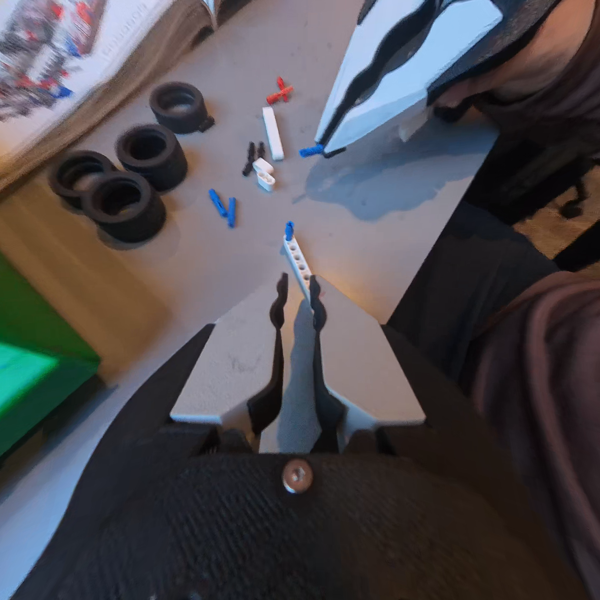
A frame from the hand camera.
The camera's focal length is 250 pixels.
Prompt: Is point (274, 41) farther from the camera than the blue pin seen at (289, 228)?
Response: Yes

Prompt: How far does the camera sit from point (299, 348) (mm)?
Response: 162

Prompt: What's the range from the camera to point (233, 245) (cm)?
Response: 18.2

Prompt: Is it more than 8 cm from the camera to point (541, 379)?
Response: Yes

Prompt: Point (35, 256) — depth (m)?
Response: 0.170

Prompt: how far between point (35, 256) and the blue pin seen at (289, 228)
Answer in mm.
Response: 173

